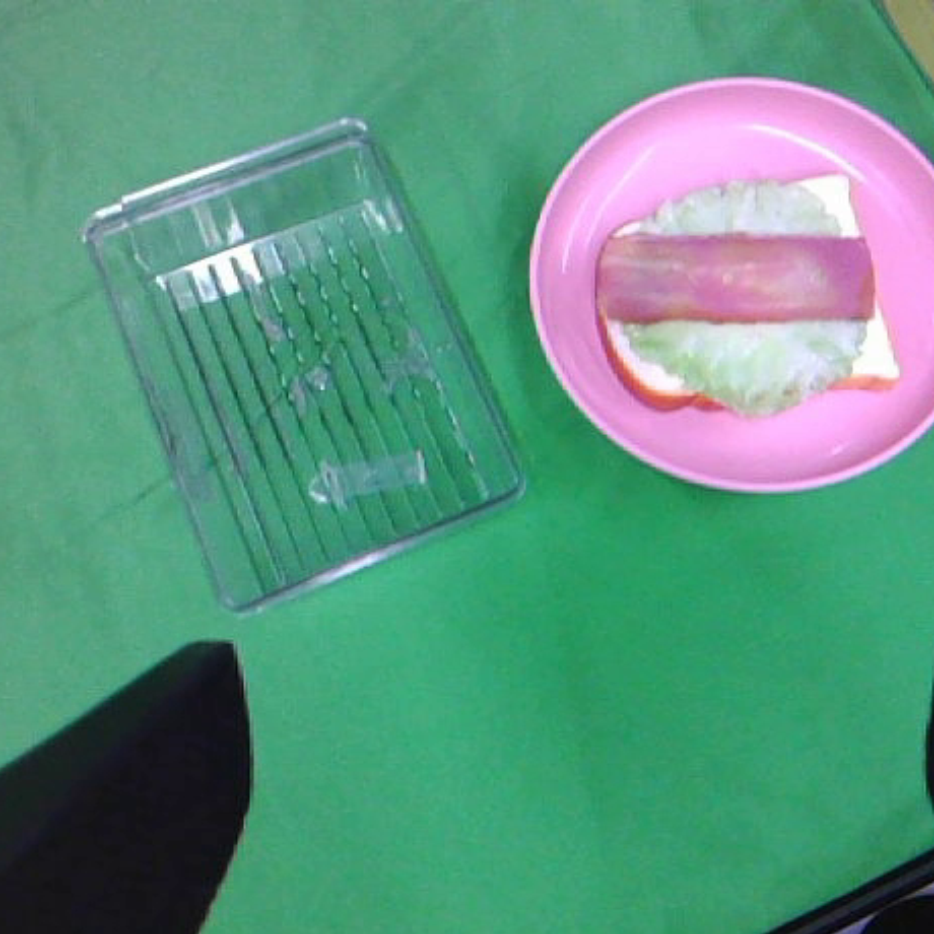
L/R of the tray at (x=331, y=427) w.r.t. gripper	Left
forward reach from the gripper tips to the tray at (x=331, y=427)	345 mm
